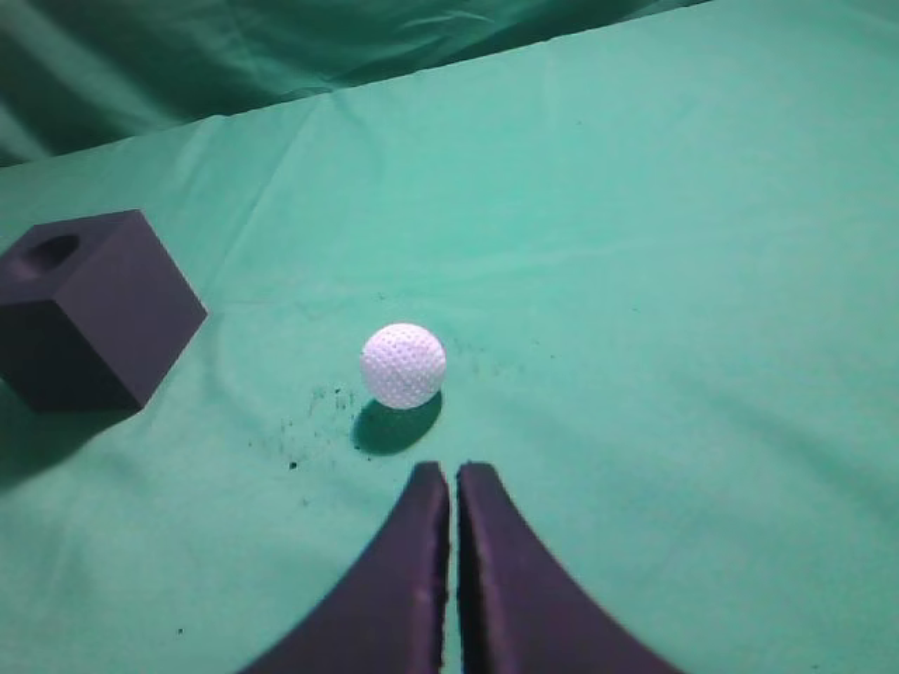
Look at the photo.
Question: Reading the objects left to right like words in a sentence, does the ball come after or before the cube at pixel (101, 312)?
Answer: after

Question: Suppose the cube at pixel (101, 312) and the ball trade spots. Would the cube at pixel (101, 312) then be the one farther right in the image?
Answer: yes

